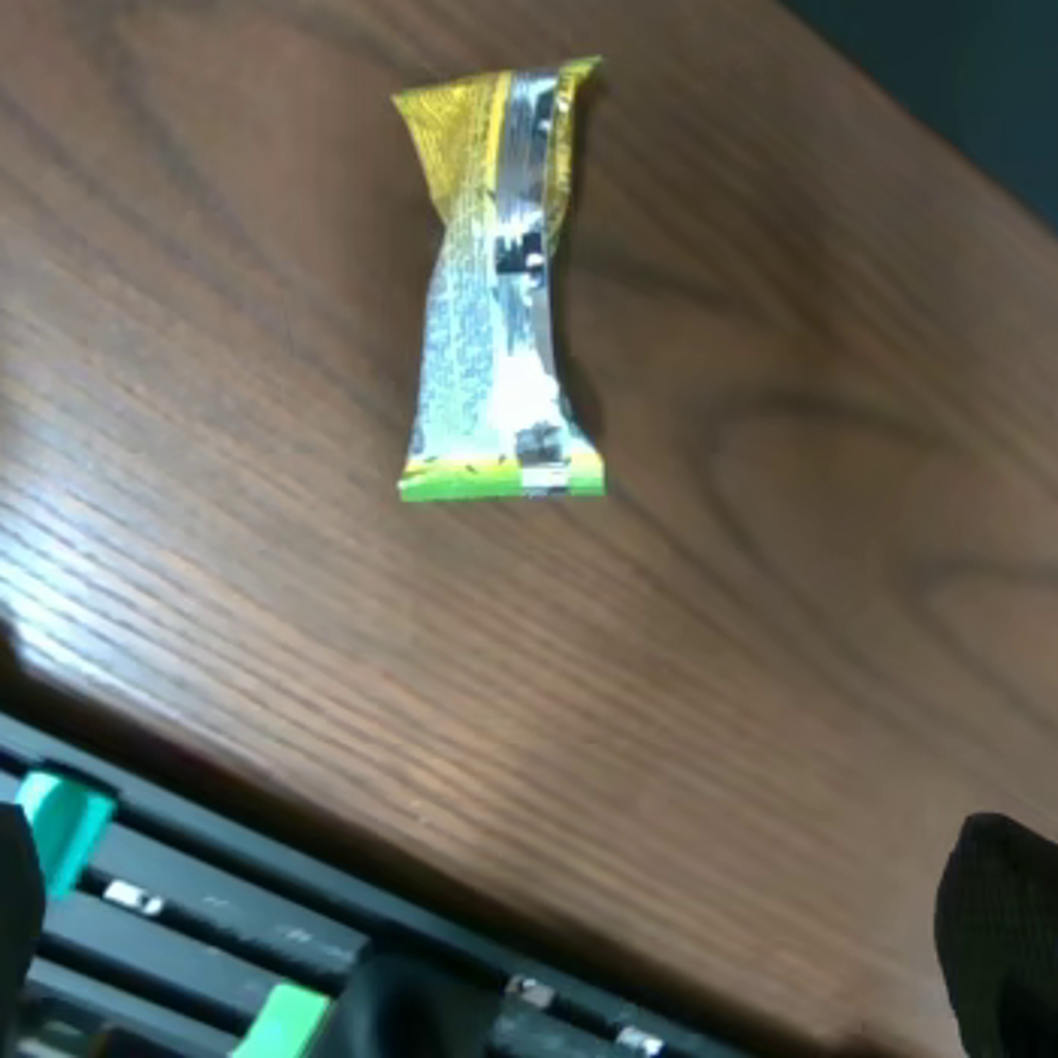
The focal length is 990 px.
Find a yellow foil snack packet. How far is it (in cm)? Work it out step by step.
Position in the image: (497, 448)
Edges: (495, 75), (502, 498)
Size in the image = √((502 − 495)² + (498 − 75)²) = 423 px
True size ≈ 11.2 cm
Depth = focal length × true size ÷ size in the image = 990 × 11.2 ÷ 423 = 26.2 cm
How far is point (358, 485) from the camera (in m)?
0.283
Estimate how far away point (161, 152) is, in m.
0.263
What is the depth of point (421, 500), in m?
0.285
